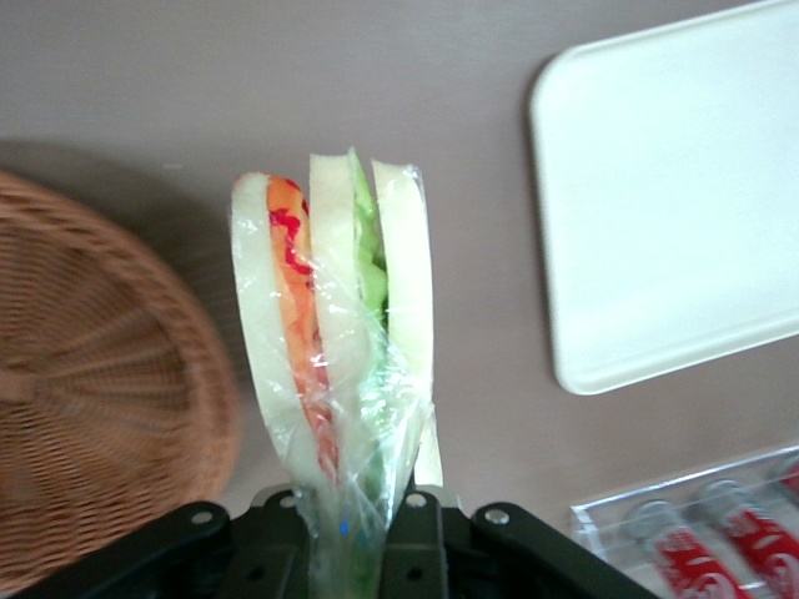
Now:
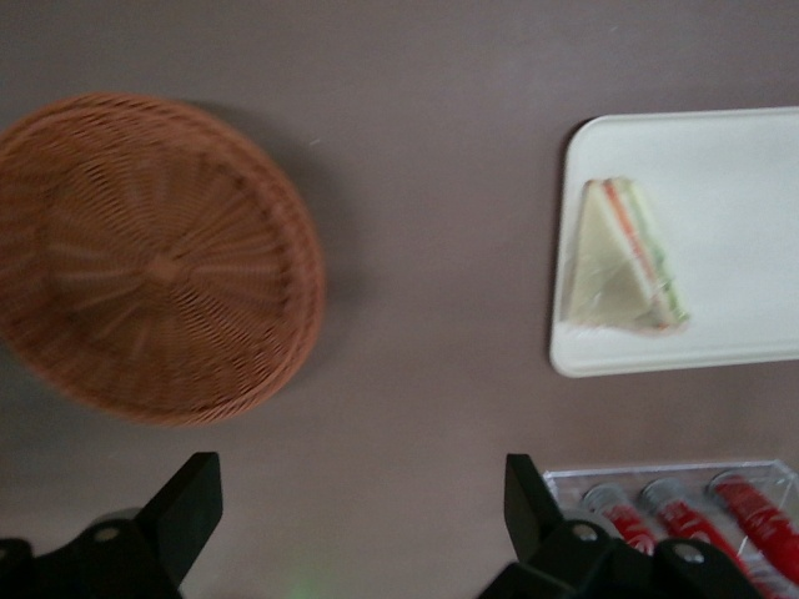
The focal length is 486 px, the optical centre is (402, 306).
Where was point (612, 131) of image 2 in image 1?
[587, 67]
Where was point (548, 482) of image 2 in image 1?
[577, 517]
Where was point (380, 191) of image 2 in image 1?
hidden
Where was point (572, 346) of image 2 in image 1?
[581, 357]
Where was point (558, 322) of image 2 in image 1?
[559, 334]
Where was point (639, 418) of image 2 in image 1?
[678, 421]
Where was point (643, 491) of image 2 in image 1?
[695, 501]
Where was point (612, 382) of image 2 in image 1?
[638, 388]
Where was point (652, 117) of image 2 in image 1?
[639, 36]
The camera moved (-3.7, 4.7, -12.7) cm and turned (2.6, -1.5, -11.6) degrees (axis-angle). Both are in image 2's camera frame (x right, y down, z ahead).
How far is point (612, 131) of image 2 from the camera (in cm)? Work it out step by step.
Same point in image 1: (587, 67)
Lens distortion: small
Without the rotation = (587, 67) rotated by (-2.6, 1.5, 11.6) degrees = (640, 134)
Parallax in x = 640 − 612 = 28 px
Pixels from centre = 640 − 402 = 238 px
Depth = (focal length × move right − pixels from centre × move ahead) ÷ parallax = (486 × (-3.7) − 238 × (-12.7)) ÷ 28 = (-1798.2 − (-3022.6)) ÷ 28 = 1224.4 ÷ 28 = 43.7 cm
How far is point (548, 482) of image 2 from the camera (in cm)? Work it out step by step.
Same point in image 1: (577, 517)
Lens distortion: small
Without the rotation = (577, 517) rotated by (-2.6, 1.5, 11.6) degrees = (546, 579)
Parallax in y = 579 − 482 = 97 px
Pixels from centre = 579 − 306 = 273 px
Depth = (focal length × move down − pixels from centre × move ahead) ÷ parallax = (486 × 4.7 − 273 × (-12.7)) ÷ 97 = (2284.2 − (-3467.1)) ÷ 97 = 5751.3 ÷ 97 = 59.3 cm
